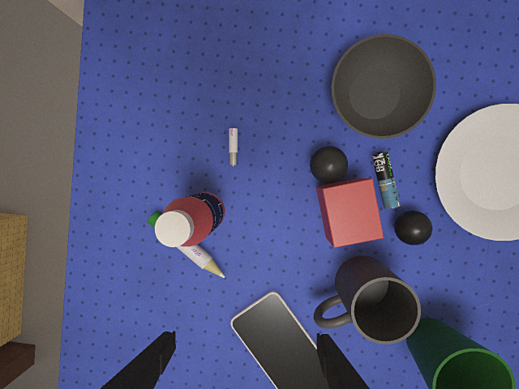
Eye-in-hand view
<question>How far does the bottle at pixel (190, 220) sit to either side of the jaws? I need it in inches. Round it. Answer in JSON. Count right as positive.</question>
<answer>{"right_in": -2}</answer>
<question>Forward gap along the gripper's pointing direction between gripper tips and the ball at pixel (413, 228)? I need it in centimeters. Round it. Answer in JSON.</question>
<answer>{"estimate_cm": 21}</answer>
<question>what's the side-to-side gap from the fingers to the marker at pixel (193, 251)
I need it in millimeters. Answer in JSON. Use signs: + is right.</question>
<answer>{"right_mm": -79}</answer>
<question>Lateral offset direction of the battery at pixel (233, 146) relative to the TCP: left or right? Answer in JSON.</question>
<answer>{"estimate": "left"}</answer>
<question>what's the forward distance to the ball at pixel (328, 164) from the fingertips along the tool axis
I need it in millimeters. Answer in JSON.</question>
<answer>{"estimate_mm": 205}</answer>
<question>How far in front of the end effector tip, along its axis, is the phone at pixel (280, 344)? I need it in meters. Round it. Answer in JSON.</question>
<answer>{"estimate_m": 0.24}</answer>
